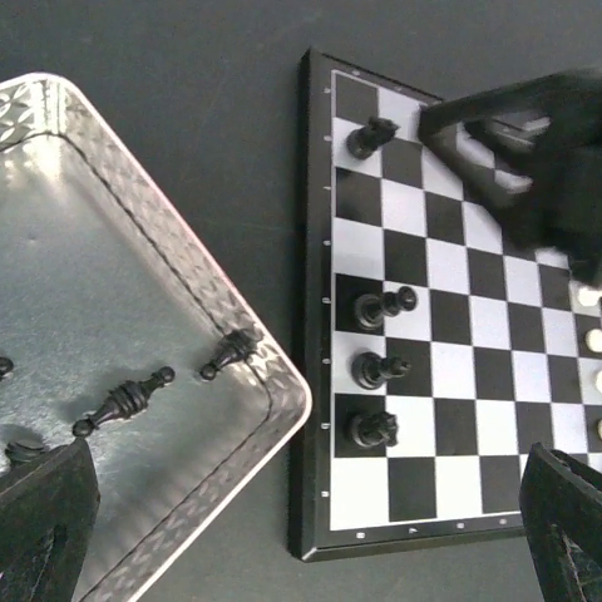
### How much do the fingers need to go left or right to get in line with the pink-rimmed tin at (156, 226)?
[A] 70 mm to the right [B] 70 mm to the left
[B] 70 mm to the left

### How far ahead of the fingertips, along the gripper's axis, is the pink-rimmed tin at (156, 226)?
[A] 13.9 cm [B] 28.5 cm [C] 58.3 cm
[A] 13.9 cm

